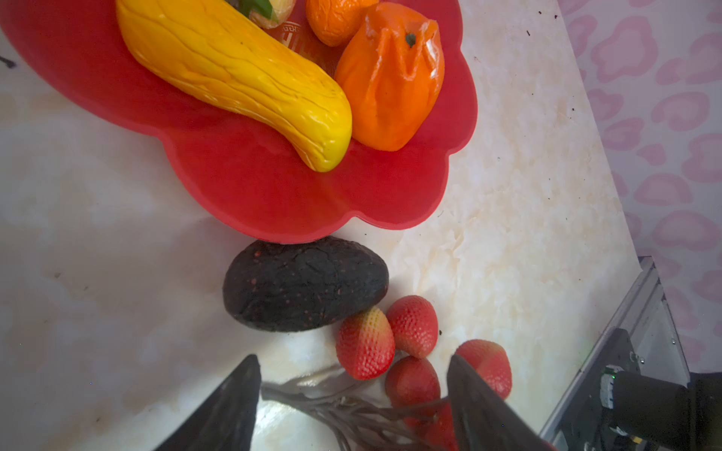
Question: Suppose the lens faces south horizontally: is the fruit bowl at 239,168 more to the west or east of the image centre?
Answer: East

Question: Counting pixel columns from the left edge, does the fruit bowl at 239,168 come after the middle column?
Answer: No

